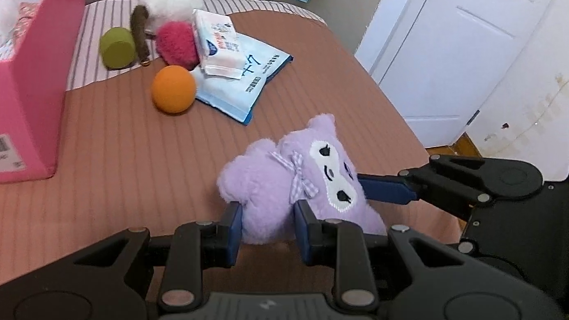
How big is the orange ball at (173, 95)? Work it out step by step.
True size ≈ 4.2 cm
Endpoints: (173, 65), (173, 113)
Size in pixels = 113 - 65 = 48 px
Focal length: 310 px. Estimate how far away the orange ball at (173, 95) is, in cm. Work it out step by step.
Depth = focal length · true size / size in pixels = 310 · 4.2 / 48 = 27.1 cm
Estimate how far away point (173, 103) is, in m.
0.253
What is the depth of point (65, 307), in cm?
4.8
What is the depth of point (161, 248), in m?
0.090
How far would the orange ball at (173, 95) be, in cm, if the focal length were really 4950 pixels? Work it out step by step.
Depth = focal length · true size / size in pixels = 4950 · 4.2 / 48 = 433.1 cm
